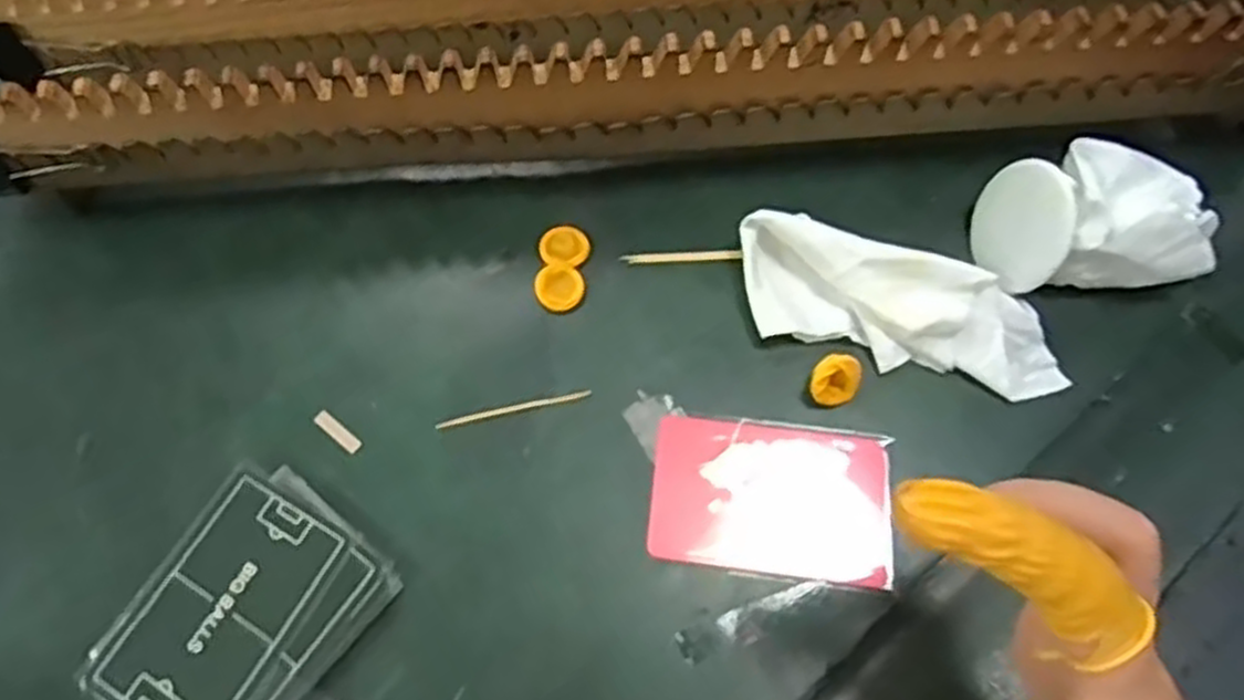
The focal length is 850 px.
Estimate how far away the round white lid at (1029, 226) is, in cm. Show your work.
Edge pixels: (1022, 158), (1022, 294)
Physical size ≈ 5.4 cm
Size in the image = 294 − 158 = 136 px
Distance from the camera = focal length × physical size / size in the image = 850 × 5.4 / 136 = 33.8 cm
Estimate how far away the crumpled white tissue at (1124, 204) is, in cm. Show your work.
Edge pixels: (1070, 144), (1213, 269)
Physical size ≈ 7.8 cm
Size in the image = √((1213 − 1070)² + (269 − 144)²) = 190 px
Distance from the camera = focal length × physical size / size in the image = 850 × 7.8 / 190 = 34.9 cm
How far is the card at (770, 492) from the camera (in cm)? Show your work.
Edge pixels: (650, 484), (890, 514)
Physical size ≈ 9.0 cm
Size in the image = √((890 − 650)² + (514 − 484)²) = 242 px
Distance from the camera = focal length × physical size / size in the image = 850 × 9.0 / 242 = 31.6 cm
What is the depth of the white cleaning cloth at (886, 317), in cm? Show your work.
Edge pixels: (744, 282), (1067, 377)
Physical size ≈ 13.4 cm
Size in the image = √((1067 − 744)² + (377 − 282)²) = 337 px
Distance from the camera = focal length × physical size / size in the image = 850 × 13.4 / 337 = 33.8 cm
